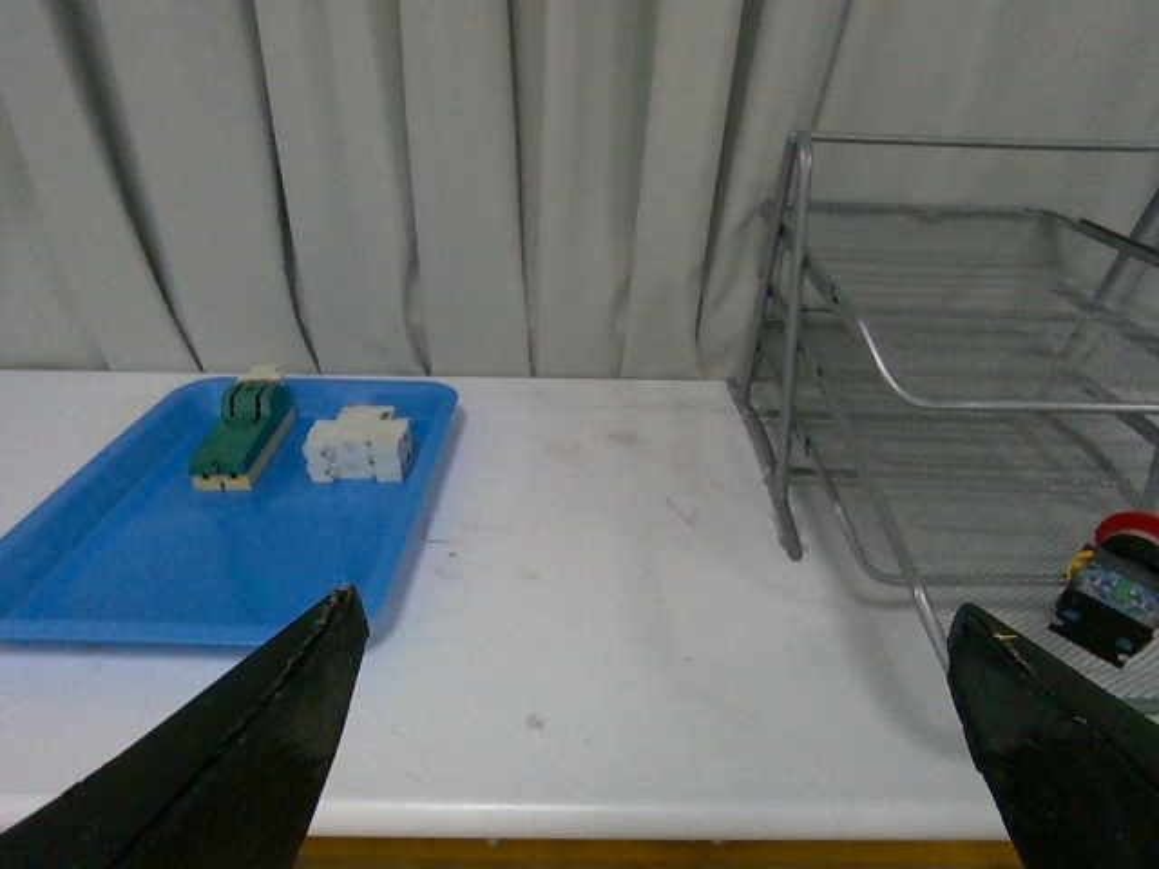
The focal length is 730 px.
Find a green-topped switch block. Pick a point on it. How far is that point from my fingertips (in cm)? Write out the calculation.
Where the fingertips would meet: pixel (642, 597), depth ≈ 10.2 cm
Green-topped switch block: pixel (241, 429), depth ≈ 60.1 cm
Ahead = object depth − fingertip depth = 60.1 − 10.2 = 49.9 cm
Right of the fingertips ≈ -29.0 cm
Down from the fingertips ≈ -3.4 cm
Straight-line distance = √(ahead² + right² + down²) = √(49.9² + (-29.0)² + (-3.4)²) = 57.8 cm
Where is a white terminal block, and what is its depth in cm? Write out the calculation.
Pixel: (361, 444)
Opposite edges: (305, 443), (411, 443)
Span in pixels = 411 − 305 = 106 px
Actual span ≈ 8.4 cm
Depth = focal length × actual span ÷ span in pixels = 730 × 8.4 ÷ 106 = 57.8 cm
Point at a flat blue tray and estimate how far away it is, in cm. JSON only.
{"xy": [163, 542], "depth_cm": 52.5}
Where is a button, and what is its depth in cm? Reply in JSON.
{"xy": [1114, 589], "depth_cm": 33.1}
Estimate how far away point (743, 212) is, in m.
0.652
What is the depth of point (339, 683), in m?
0.092
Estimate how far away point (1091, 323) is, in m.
0.625
